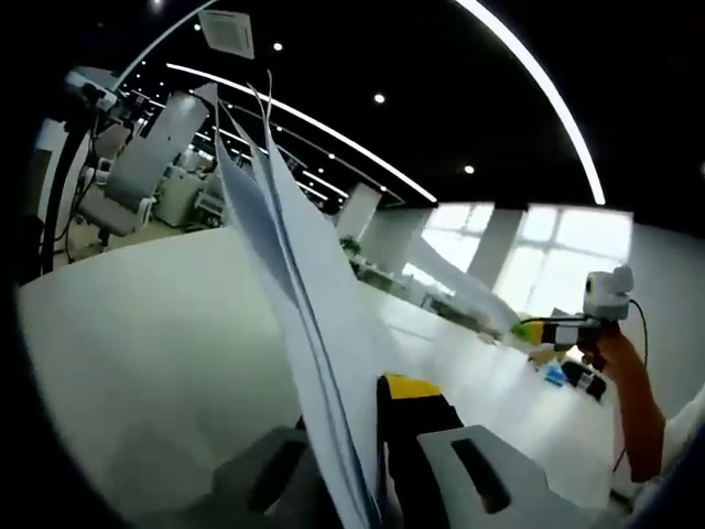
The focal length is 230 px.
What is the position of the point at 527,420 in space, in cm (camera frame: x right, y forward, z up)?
(25.6, 25.9, -25.9)

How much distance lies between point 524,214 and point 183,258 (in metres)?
3.720

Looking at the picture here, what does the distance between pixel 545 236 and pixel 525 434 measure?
123.77 inches

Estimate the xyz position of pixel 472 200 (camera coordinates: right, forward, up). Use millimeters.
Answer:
(1895, 4088, 1264)

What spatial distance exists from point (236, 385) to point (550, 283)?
3029mm

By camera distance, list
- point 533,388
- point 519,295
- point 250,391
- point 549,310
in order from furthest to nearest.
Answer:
1. point 519,295
2. point 549,310
3. point 533,388
4. point 250,391

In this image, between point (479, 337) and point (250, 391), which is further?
point (479, 337)

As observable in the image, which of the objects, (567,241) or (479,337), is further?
(567,241)

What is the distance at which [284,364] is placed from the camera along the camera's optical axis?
0.594 feet

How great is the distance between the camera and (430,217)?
16.755 ft

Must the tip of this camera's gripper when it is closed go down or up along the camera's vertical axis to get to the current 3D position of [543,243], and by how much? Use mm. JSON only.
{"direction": "up", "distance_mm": 349}

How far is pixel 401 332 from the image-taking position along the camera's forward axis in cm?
52.2

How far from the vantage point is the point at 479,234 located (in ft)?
11.808

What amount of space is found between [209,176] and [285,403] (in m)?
3.634

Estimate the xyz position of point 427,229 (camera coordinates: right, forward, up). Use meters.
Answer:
(1.182, 4.956, 0.781)

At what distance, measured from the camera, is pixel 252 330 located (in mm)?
203

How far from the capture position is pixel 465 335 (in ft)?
3.483

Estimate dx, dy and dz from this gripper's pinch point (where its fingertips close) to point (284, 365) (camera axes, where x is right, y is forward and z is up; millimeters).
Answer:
(-75, 55, -37)

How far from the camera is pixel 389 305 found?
819 mm

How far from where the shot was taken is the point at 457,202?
4430 mm

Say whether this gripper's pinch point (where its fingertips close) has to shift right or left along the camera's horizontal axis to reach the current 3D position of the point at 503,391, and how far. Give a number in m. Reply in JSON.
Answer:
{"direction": "right", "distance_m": 0.278}

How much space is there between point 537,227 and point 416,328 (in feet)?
9.905

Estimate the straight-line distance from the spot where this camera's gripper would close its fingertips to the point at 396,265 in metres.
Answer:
5.324

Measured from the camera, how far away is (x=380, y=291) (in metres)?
1.131

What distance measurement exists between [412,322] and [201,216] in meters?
3.622

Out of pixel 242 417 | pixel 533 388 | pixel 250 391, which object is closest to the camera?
pixel 242 417

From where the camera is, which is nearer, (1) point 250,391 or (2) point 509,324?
(1) point 250,391
